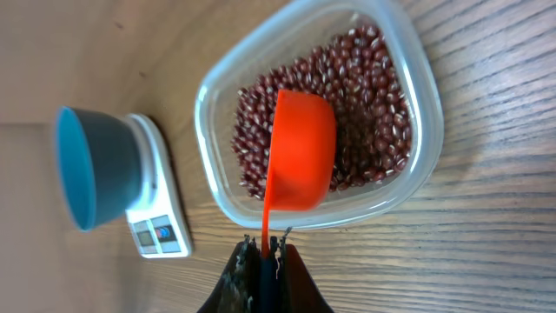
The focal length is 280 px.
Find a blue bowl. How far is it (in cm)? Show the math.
Location: (99, 161)
Endpoints: (88, 111), (110, 220)
Span in the image = √((110 − 88)² + (220 − 111)²) = 111 px
True span ≈ 13.9 cm
Distance = focal length × true span / span in the image = 280 × 13.9 / 111 = 35.1 cm
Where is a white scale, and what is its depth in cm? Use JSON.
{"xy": [153, 213], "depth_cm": 40.5}
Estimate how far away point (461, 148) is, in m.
0.166
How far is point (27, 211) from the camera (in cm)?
91.3
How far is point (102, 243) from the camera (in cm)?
66.8
